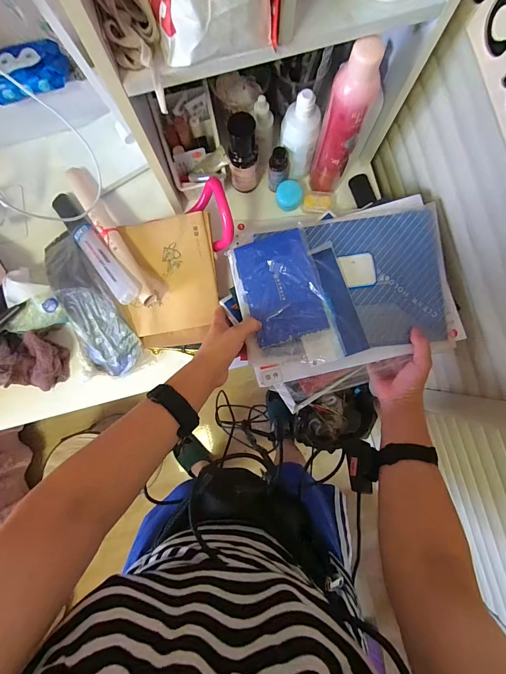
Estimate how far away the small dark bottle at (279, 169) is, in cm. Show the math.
Opposite edges: (279, 145), (275, 192)
Physical size ≈ 8.3 cm
Size in the image = √((279 − 275)² + (192 − 145)²) = 47 px
Focal length ≈ 320 px
Depth = focal length × physical size ÷ size in the image = 320 × 8.3 ÷ 47 = 56.5 cm
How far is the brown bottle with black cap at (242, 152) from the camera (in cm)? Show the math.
Opposite edges: (242, 111), (244, 193)
Physical size ≈ 13.7 cm
Size in the image = √((244 − 242)² + (193 − 111)²) = 82 px
Depth = focal length × physical size ÷ size in the image = 320 × 13.7 ÷ 82 = 53.5 cm
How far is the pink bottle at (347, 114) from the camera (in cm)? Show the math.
Opposite edges: (377, 36), (311, 191)
Physical size ≈ 25.5 cm
Size in the image = √((377 − 311)² + (191 − 36)²) = 168 px
Depth = focal length × physical size ÷ size in the image = 320 × 25.5 ÷ 168 = 48.6 cm
